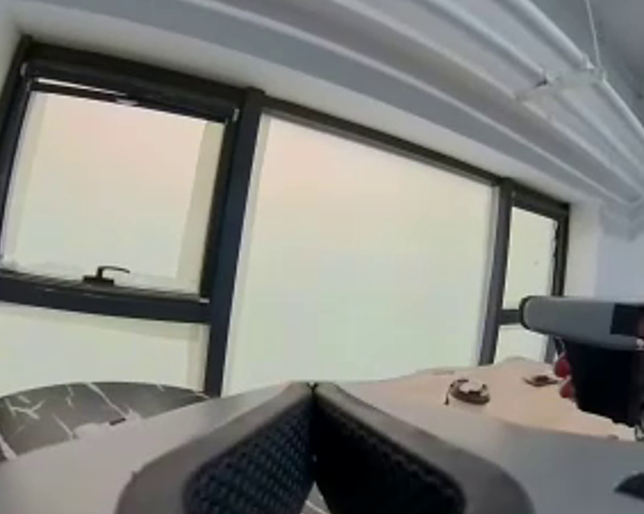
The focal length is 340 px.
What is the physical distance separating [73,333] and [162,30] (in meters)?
1.090

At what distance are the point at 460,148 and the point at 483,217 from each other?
58.8cm

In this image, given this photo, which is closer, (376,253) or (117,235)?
(117,235)

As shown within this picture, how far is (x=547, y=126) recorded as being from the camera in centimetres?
165.6

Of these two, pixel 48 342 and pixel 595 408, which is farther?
pixel 48 342

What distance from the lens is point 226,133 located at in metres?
1.267

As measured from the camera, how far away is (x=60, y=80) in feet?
3.083

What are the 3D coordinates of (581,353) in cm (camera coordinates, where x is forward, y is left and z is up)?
(20.0, -17.4, -6.9)

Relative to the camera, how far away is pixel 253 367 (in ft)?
4.659

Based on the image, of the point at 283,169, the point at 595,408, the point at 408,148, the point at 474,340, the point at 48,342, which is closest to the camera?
the point at 595,408

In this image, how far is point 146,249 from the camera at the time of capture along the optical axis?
121.1cm

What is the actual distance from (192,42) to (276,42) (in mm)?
283

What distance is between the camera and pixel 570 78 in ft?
3.607

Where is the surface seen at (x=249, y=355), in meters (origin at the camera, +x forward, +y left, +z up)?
(1.408, 0.301, -0.418)

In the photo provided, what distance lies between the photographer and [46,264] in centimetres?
105.1

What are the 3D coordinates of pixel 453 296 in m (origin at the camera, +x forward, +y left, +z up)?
(1.942, -0.765, -0.241)

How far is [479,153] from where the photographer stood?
1.651m

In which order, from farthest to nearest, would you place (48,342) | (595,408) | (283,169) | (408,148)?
1. (408,148)
2. (283,169)
3. (48,342)
4. (595,408)

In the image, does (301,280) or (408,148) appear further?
(408,148)

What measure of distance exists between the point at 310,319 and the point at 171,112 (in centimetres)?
103.5

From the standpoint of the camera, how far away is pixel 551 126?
5.375ft

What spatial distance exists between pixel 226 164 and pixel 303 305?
2.247 feet

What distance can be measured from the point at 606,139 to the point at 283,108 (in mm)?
1860
